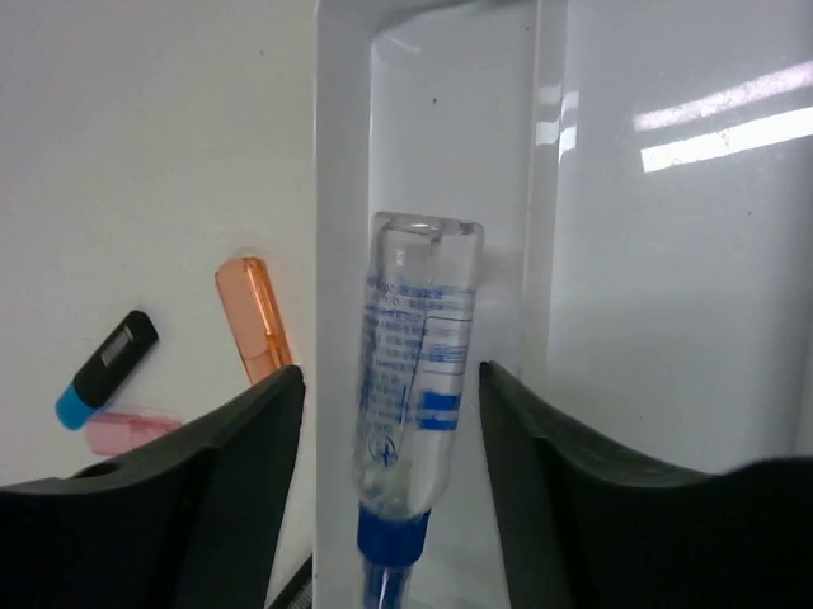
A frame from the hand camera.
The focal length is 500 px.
Which side edge of the image is the orange cap @ (x=244, y=284) not nearer to than the blue cap @ (x=71, y=411), right or left? -> Left
If you stood behind the camera looking the way it points, which hand would be on the side of the blue cap @ (x=71, y=411): right or left? -> Left
To move the orange cap @ (x=244, y=284) away from the middle of the image, do I slide it left or right? -> Left
